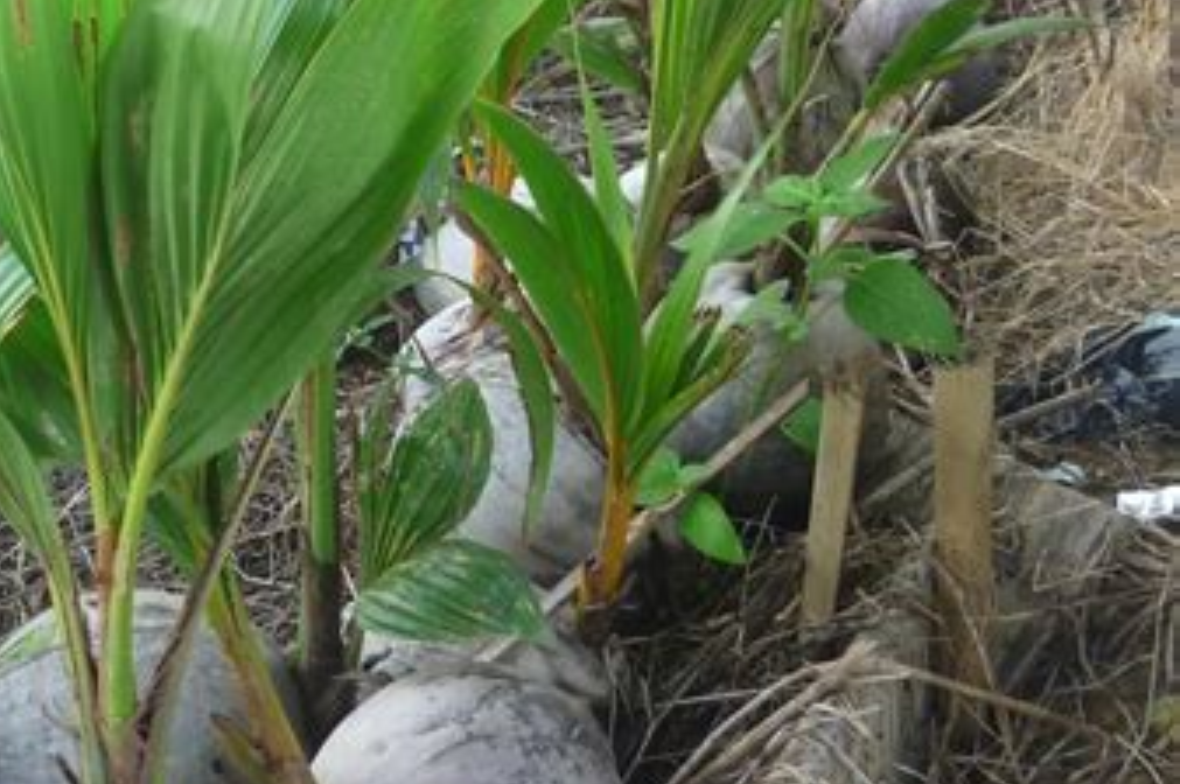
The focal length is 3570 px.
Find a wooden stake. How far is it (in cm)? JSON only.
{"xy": [964, 519], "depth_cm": 236.8}
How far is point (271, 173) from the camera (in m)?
1.833
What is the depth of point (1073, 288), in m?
2.927
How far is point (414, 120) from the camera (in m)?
1.853
